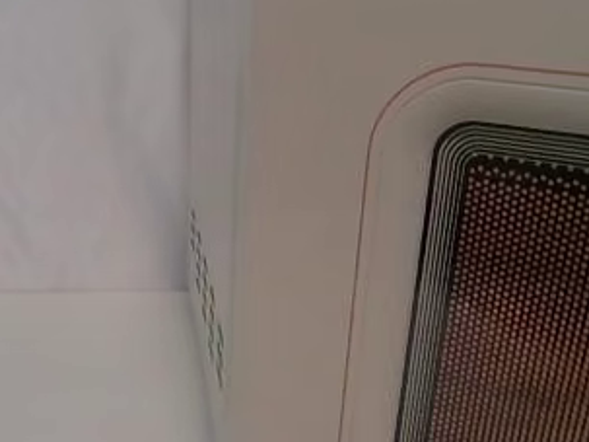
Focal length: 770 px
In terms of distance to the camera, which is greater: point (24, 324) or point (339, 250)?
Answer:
Point (24, 324).
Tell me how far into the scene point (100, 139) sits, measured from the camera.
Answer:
0.521 m.
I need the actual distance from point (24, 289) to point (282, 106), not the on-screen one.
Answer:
0.389 m.
